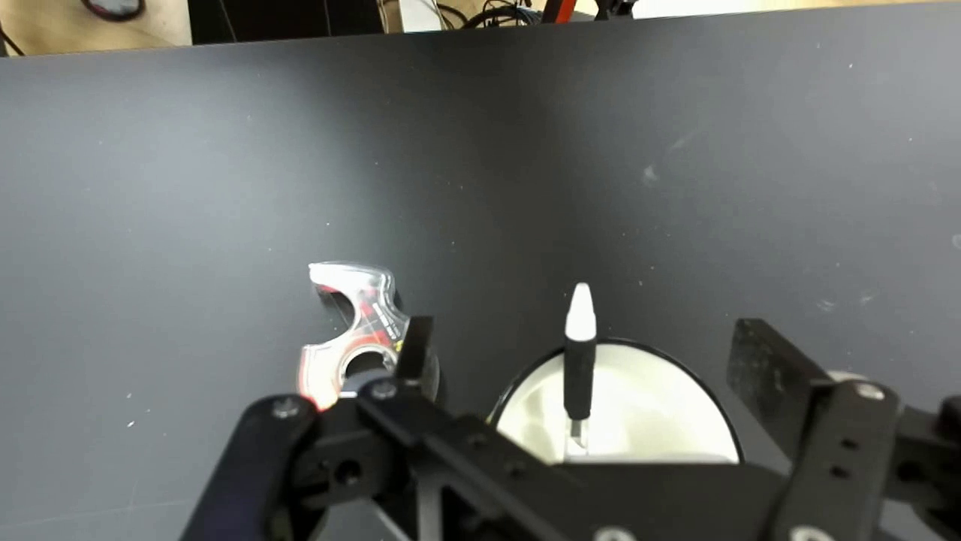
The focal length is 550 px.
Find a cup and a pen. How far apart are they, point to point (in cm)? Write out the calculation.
Cup: pixel (660, 405), depth ~ 20.2 cm
Pen: pixel (579, 376), depth ~ 19.5 cm
Gap across the image ~ 3.3 cm
Depth gap = 20.2 - 19.5 = 0.7 cm
Straight-line distance = sqrt(gap across the image**2 + depth gap**2) = sqrt(3.3**2 + 0.7**2) = 3.4 cm
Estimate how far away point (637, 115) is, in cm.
35.7
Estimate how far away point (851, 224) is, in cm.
35.3
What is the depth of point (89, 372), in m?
0.256
